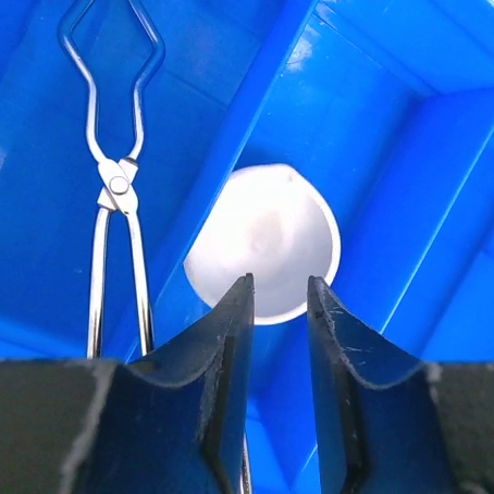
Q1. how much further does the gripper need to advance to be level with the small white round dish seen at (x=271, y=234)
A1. 0.040 meters

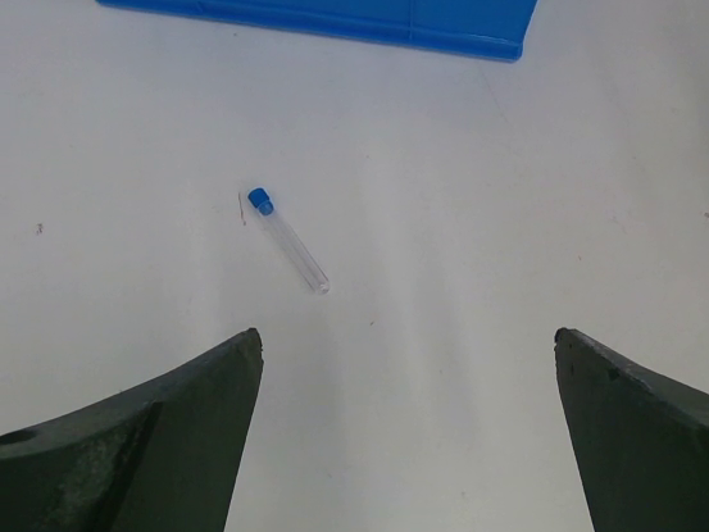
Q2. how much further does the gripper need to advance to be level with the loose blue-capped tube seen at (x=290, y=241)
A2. 0.163 meters

